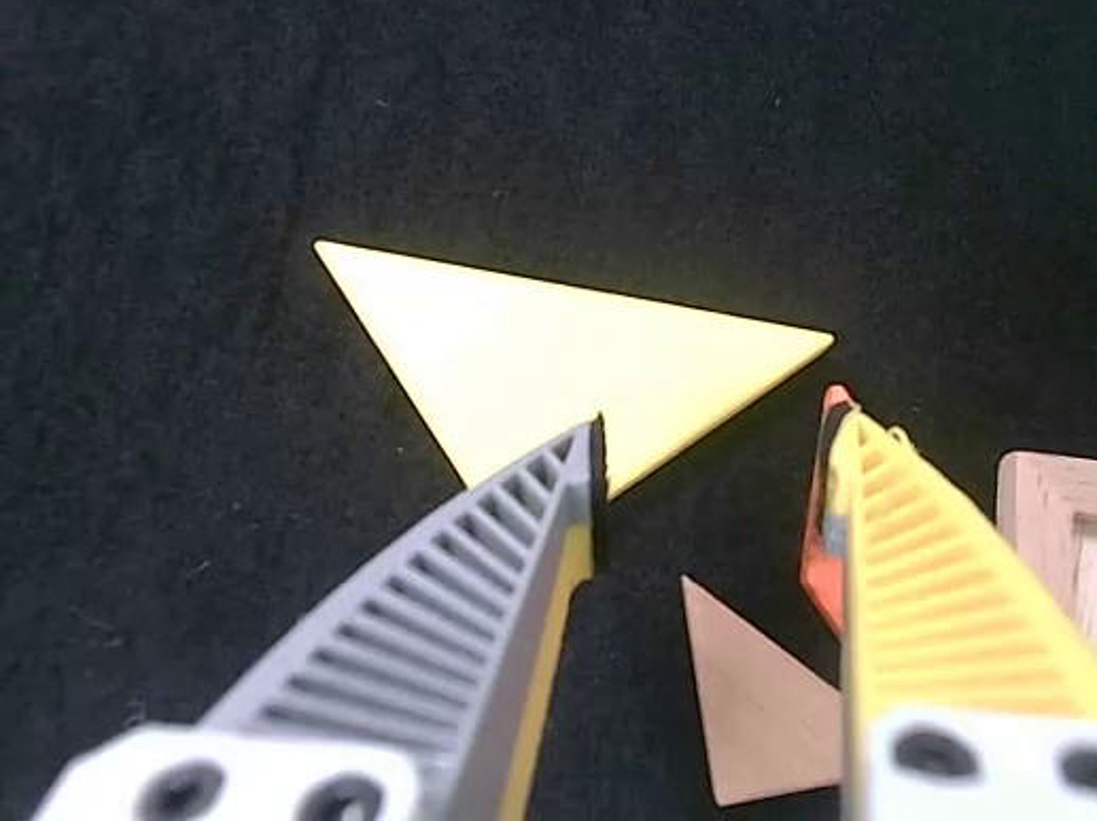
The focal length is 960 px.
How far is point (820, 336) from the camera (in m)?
0.18
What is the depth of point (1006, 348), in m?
0.18
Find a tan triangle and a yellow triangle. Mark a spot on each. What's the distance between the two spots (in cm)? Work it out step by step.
Tan triangle: at (762, 718), depth: about 16.2 cm
Yellow triangle: at (554, 351), depth: about 17.9 cm
Offset in the image plane: about 7.0 cm
Depth offset = 17.9 - 16.2 = 1.7 cm
Total distance = sqrt(offset in the image plane^2 + depth offset^2) = sqrt(7.0^2 + 1.7^2) = 7.2 cm
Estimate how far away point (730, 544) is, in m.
0.17
